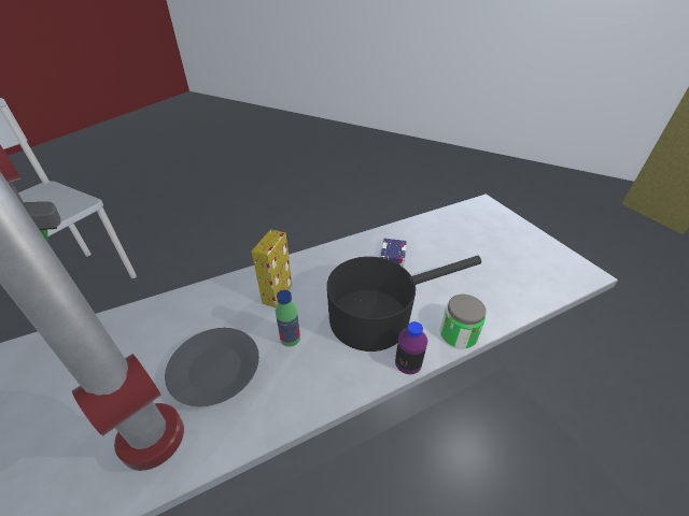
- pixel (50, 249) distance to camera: 18.6 inches.
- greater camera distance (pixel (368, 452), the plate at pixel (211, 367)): Pixel (368, 452).
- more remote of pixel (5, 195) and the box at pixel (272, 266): The box at pixel (272, 266).
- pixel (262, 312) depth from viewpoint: 36.3 inches.
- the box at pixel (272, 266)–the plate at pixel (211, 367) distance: 10.0 inches.
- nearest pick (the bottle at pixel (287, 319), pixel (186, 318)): The bottle at pixel (287, 319).
